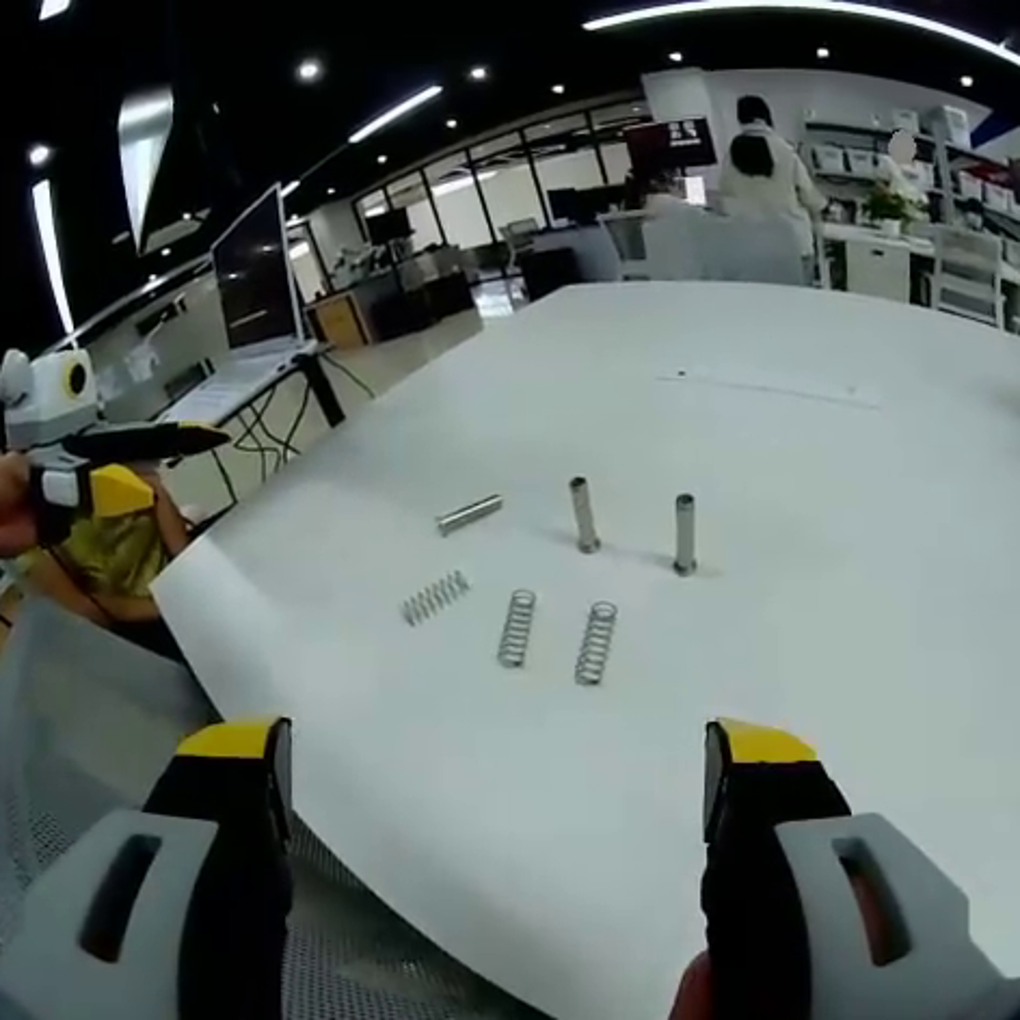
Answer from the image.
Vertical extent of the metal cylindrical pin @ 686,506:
5 cm.
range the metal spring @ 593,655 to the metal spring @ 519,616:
6 cm.
